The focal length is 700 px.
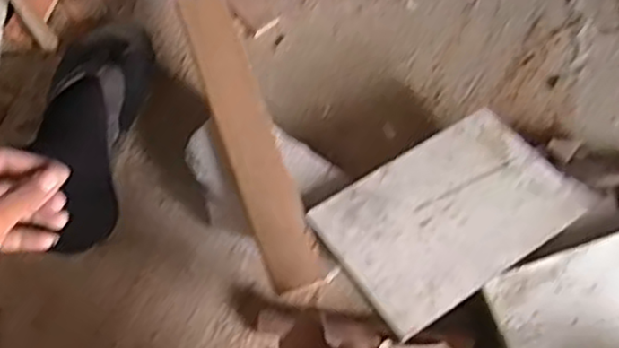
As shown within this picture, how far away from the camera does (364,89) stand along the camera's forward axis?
0.843 meters

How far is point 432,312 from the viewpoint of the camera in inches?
26.08

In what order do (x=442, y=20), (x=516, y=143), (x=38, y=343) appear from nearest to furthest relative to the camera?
1. (x=38, y=343)
2. (x=516, y=143)
3. (x=442, y=20)

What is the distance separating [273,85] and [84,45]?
225 millimetres

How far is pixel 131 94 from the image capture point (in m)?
0.756

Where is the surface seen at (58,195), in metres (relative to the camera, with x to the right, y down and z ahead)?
(-0.167, 0.015, 0.450)

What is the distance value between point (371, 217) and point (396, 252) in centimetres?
4.2

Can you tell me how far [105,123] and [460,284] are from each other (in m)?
0.388

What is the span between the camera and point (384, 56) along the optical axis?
86.1 cm

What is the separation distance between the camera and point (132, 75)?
75.5 cm

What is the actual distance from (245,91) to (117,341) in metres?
0.292

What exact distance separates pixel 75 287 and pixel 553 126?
1.893ft

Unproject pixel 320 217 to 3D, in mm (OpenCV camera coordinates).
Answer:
(10, 43, 696)

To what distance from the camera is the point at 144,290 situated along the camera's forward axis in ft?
2.392

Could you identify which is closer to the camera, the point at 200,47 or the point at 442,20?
the point at 200,47

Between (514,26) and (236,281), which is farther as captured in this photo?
(514,26)

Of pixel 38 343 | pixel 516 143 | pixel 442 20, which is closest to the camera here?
pixel 38 343

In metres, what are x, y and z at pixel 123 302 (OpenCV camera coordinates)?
(-0.197, 0.136, 0.722)

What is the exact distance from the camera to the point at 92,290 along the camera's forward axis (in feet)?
2.359

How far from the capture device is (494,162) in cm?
75.3

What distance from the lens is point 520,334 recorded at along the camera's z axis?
69.6 centimetres

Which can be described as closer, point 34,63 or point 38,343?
point 38,343

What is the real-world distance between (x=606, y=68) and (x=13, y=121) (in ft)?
2.340
